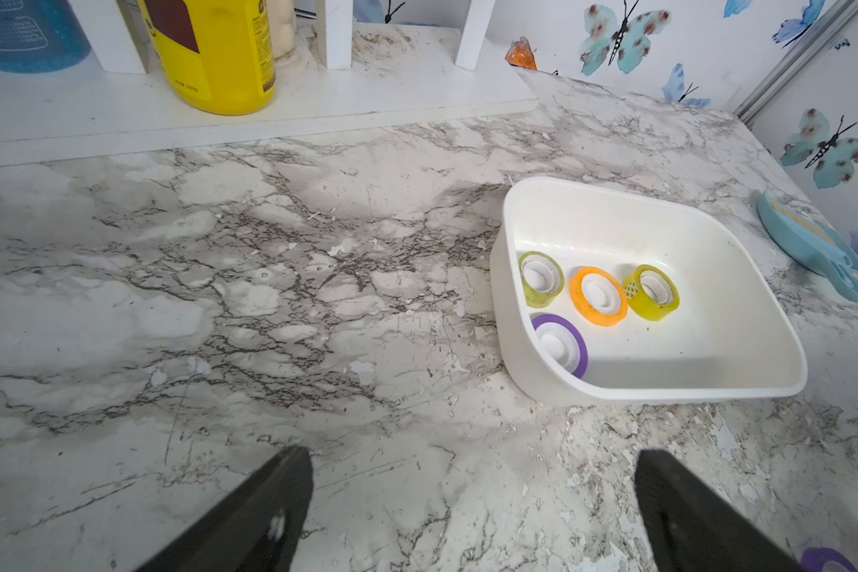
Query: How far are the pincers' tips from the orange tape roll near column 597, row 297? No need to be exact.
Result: 238 millimeters.
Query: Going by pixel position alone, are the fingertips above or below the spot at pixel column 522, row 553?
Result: Above.
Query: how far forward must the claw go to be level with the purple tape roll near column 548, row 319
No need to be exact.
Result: 166 millimeters.
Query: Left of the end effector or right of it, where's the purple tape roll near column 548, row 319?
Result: Right.
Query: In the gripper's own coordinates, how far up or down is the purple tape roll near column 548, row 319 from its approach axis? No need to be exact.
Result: Down: 70 millimeters.
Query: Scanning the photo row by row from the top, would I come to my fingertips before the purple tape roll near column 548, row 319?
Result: No.
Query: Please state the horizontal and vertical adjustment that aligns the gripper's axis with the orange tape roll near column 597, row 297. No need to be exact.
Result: Right: 109 millimeters / down: 71 millimeters.
